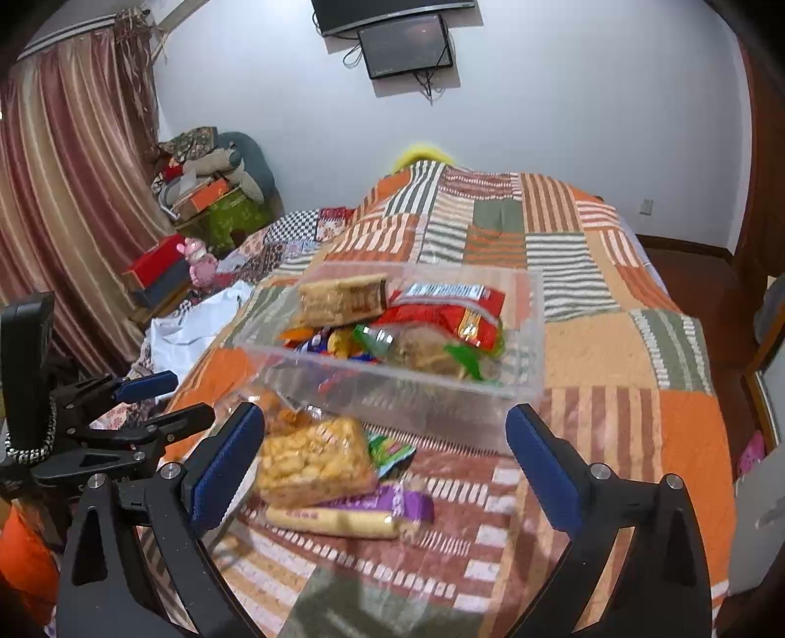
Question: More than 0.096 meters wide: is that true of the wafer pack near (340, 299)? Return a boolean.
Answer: False

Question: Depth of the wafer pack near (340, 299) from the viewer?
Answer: 24.5 centimeters

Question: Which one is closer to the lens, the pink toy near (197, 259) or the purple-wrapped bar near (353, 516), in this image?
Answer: The purple-wrapped bar

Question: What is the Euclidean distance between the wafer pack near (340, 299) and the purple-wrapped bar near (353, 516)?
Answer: 16.4 centimeters

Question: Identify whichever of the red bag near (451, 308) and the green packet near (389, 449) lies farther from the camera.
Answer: The red bag

